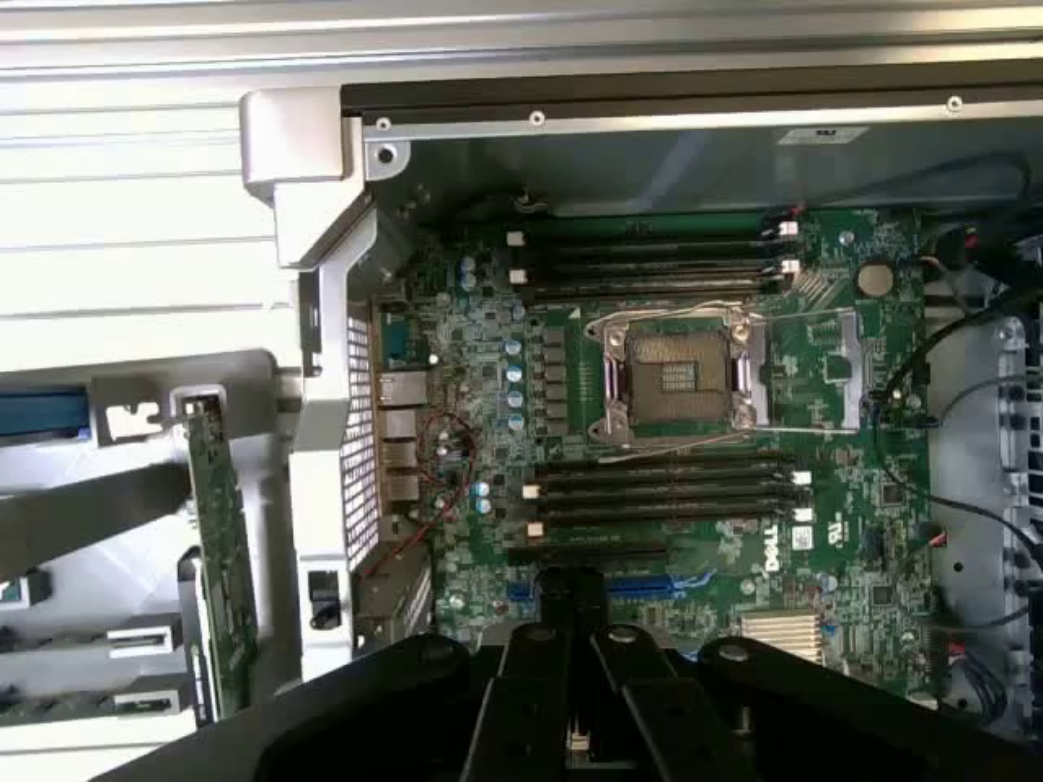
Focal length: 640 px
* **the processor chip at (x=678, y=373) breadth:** 2 inches.
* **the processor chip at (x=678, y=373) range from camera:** 14 inches.
